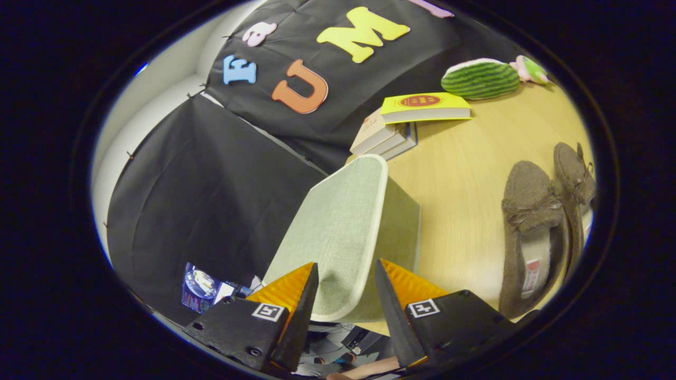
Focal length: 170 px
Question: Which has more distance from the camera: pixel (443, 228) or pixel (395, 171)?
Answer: Pixel (395, 171), by depth.

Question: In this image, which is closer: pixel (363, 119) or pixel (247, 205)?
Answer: Pixel (363, 119).

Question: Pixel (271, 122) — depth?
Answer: Roughly 978 mm.

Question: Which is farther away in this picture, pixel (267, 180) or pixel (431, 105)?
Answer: Pixel (267, 180) is more distant.

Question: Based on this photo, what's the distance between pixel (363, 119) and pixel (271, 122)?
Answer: Approximately 620 mm.

